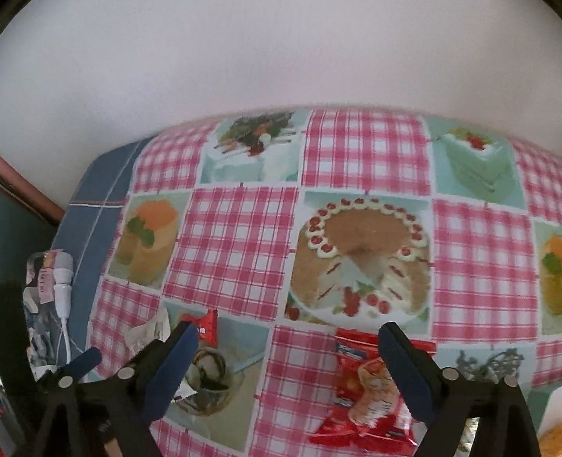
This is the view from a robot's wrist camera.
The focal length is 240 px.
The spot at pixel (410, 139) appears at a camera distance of 0.205 m.
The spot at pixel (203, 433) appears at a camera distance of 0.146 m.
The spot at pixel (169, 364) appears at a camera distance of 0.074 m.
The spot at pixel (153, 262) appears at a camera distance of 0.242 m.
